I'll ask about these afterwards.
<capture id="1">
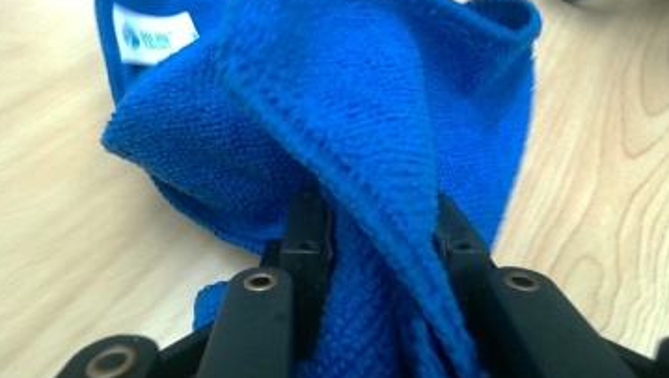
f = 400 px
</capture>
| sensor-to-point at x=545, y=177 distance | 16 centimeters |
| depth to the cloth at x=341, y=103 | 9 centimeters |
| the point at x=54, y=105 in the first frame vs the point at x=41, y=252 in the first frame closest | The point at x=41, y=252 in the first frame |
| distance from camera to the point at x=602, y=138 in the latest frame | 17 centimeters |
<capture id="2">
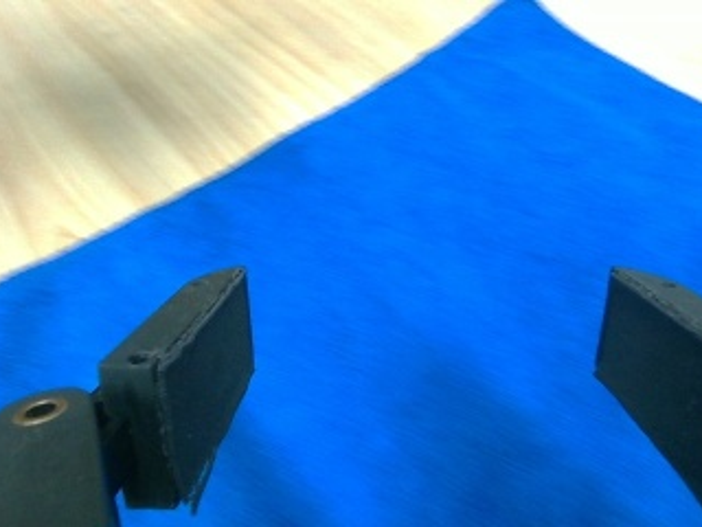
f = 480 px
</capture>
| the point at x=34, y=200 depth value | 20 centimeters |
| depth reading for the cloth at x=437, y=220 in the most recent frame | 18 centimeters |
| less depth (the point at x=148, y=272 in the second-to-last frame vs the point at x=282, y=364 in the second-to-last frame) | The point at x=282, y=364 in the second-to-last frame |
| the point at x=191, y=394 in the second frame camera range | 7 centimeters |
